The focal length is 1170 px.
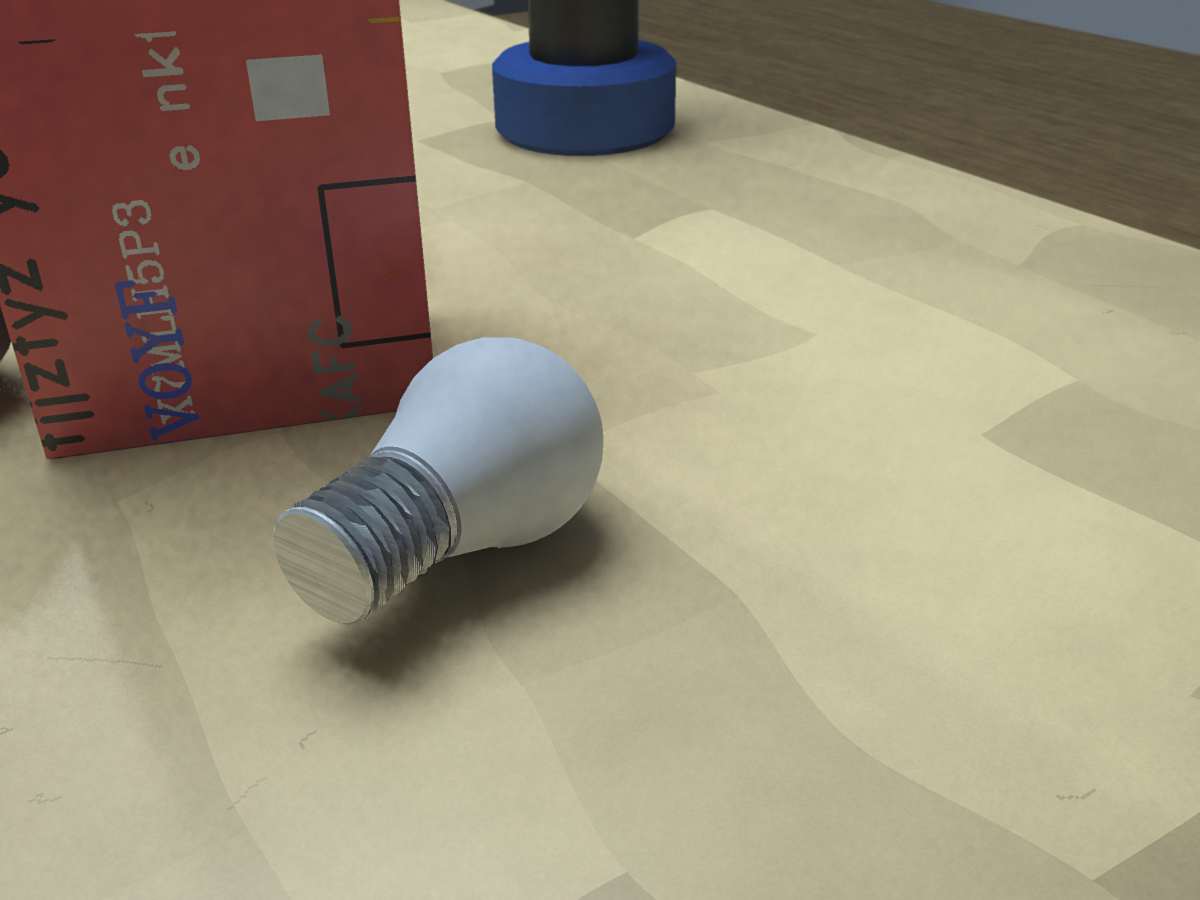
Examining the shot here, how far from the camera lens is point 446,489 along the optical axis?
0.230 metres

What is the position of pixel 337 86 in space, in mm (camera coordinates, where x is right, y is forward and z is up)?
(-61, 271, 84)

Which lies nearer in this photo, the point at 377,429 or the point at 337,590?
the point at 337,590

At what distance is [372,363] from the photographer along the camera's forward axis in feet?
1.012

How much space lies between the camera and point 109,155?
0.266 m

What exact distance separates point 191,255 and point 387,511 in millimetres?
103

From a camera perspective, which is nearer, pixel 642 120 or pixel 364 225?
pixel 364 225

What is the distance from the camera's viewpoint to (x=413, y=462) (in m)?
0.229

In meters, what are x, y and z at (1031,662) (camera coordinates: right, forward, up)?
(0.084, 0.229, -0.042)

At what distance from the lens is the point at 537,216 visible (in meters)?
0.448

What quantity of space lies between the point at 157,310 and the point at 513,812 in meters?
0.160

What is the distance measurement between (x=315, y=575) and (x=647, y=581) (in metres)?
0.071

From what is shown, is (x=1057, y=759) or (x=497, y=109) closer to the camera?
(x=1057, y=759)

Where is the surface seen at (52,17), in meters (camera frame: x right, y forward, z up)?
(-0.116, 0.249, 0.092)

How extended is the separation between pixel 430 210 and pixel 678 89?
0.209 metres

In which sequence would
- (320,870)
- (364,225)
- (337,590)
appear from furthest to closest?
(364,225) > (337,590) > (320,870)

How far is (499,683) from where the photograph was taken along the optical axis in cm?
22.6

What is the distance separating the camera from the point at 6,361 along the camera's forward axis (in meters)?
0.347

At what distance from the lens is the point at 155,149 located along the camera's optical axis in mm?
268

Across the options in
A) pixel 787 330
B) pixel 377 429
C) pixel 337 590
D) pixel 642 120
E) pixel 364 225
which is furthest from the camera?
pixel 642 120

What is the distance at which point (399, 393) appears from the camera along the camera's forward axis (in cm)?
31.5

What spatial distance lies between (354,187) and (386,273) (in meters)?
0.024

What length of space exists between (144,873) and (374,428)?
14.3 centimetres
